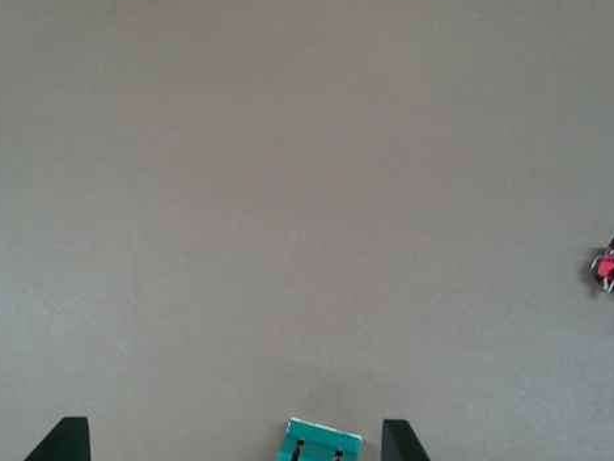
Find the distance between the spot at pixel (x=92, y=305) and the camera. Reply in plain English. In camera coordinates, the spot at pixel (x=92, y=305) has a depth of 13.9 inches.
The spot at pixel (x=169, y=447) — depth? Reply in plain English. By my estimate, the spot at pixel (x=169, y=447) is 12.2 inches from the camera.
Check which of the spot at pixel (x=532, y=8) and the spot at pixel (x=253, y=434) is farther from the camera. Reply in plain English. In this photo, of the spot at pixel (x=532, y=8) and the spot at pixel (x=253, y=434), the more distant one is the spot at pixel (x=532, y=8).
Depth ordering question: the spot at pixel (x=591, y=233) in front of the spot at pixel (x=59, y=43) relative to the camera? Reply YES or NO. YES.
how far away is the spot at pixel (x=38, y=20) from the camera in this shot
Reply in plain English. The spot at pixel (x=38, y=20) lies at roughly 19.0 inches from the camera.
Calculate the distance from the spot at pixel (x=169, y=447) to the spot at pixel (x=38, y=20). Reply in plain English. A string stretched from the spot at pixel (x=169, y=447) to the spot at pixel (x=38, y=20) would measure 16.6 inches.
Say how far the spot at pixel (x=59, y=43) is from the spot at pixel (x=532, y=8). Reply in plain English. The distance of the spot at pixel (x=59, y=43) from the spot at pixel (x=532, y=8) is about 16.5 inches.
